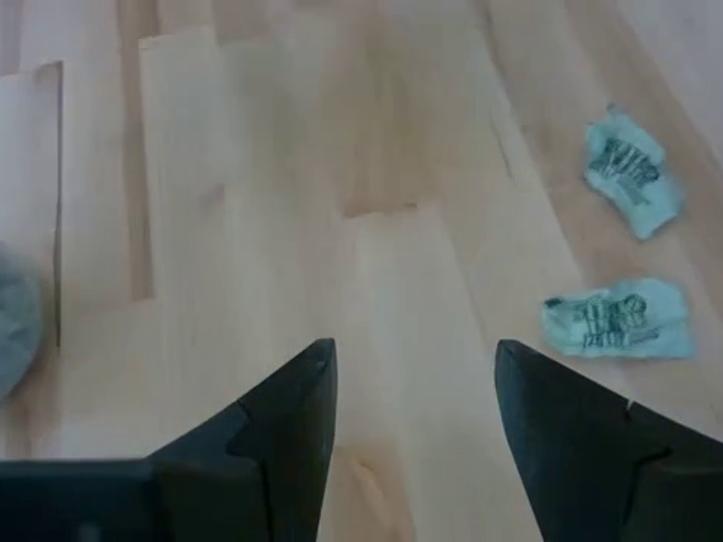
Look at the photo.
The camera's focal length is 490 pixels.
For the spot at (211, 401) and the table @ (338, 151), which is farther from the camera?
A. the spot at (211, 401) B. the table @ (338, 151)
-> B. the table @ (338, 151)
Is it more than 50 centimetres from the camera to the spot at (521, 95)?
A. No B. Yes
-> A. No
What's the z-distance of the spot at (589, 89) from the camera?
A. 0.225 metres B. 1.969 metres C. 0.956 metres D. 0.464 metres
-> A. 0.225 metres
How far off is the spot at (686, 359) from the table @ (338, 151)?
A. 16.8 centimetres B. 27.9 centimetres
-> A. 16.8 centimetres
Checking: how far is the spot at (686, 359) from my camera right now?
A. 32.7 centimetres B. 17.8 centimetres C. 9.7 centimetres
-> B. 17.8 centimetres
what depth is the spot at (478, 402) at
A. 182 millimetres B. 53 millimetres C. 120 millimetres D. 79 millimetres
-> A. 182 millimetres
